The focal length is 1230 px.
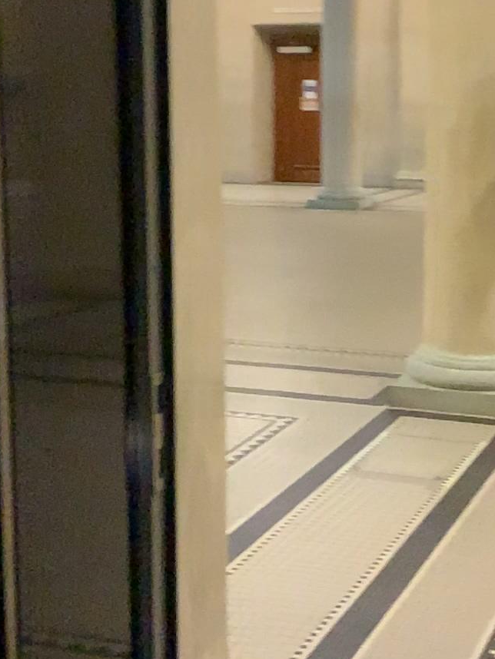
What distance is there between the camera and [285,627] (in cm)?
356

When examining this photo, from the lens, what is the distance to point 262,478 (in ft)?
16.1

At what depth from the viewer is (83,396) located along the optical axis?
1753mm

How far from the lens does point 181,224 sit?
88.0 inches

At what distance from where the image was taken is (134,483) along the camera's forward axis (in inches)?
73.9

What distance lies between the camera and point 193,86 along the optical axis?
7.29 ft

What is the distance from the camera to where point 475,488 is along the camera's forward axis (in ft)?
15.4

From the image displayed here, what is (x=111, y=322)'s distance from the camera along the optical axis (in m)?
1.78
